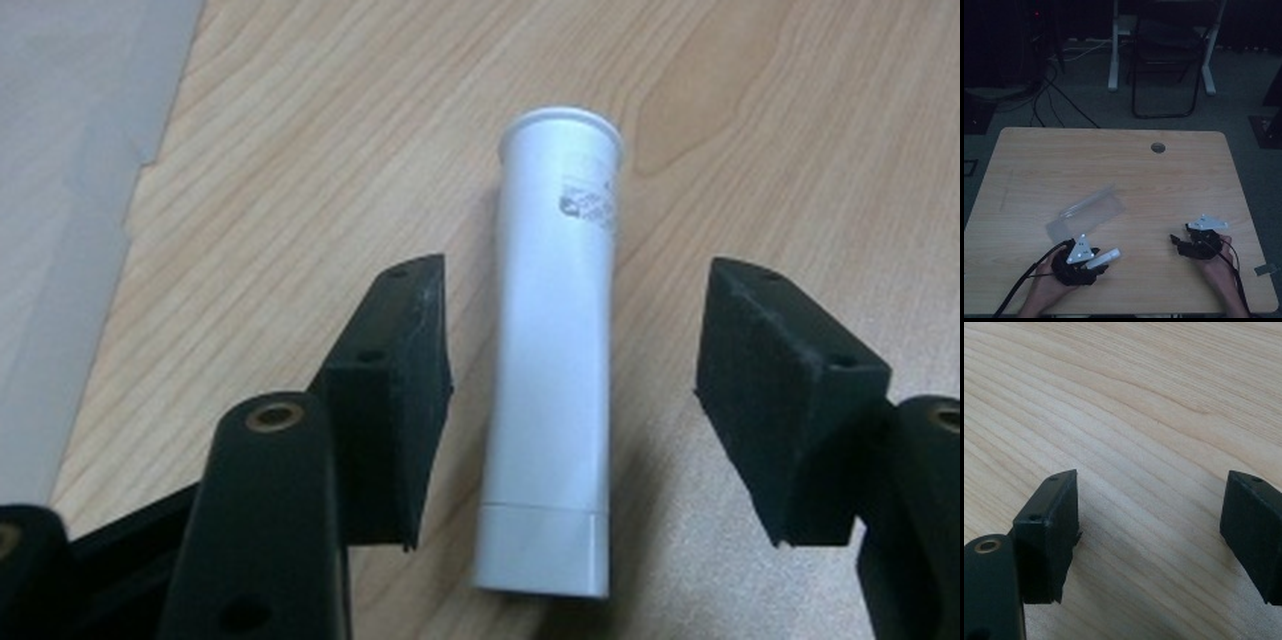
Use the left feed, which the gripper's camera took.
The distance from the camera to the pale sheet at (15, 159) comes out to 15.4 cm.
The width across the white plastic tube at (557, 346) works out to 1.9 cm.
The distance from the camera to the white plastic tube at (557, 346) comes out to 11.1 cm.
